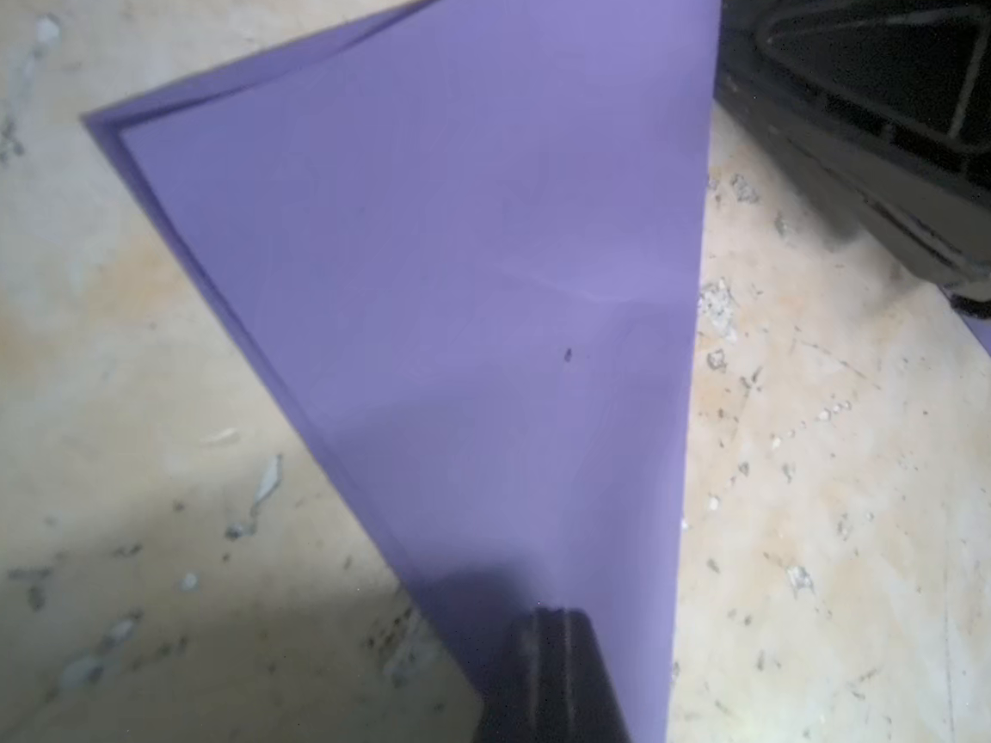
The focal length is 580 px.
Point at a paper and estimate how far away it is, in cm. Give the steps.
Location: (421, 193)
Endpoints: (195, 282), (694, 321)
Size in the image = √((694 - 195)² + (321 - 282)²) = 501 px
Real size ≈ 9.0 cm
Depth = focal length × real size / size in the image = 580 × 9.0 / 501 = 10.4 cm
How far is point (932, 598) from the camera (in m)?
0.16
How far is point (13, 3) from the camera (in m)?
0.07
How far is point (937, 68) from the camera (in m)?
0.11
